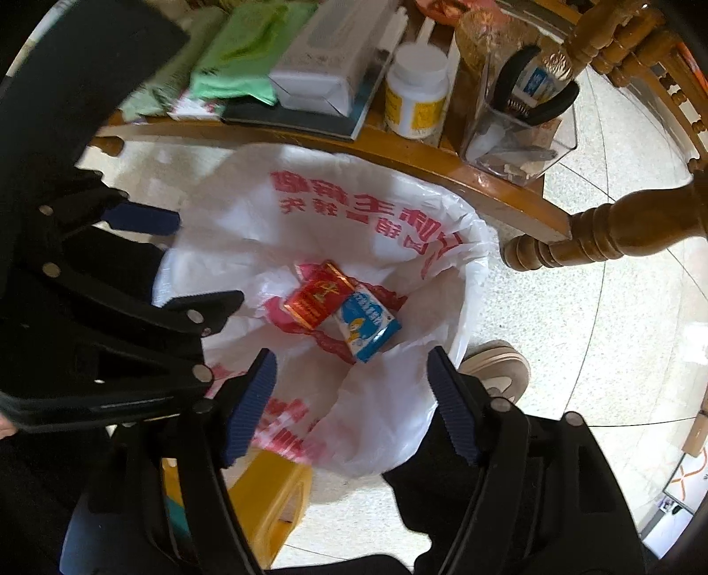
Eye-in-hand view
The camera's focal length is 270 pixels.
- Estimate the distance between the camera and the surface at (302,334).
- 14.1 inches.
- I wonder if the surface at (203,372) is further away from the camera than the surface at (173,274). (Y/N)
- N.
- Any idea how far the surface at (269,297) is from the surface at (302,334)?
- 2.6 inches.
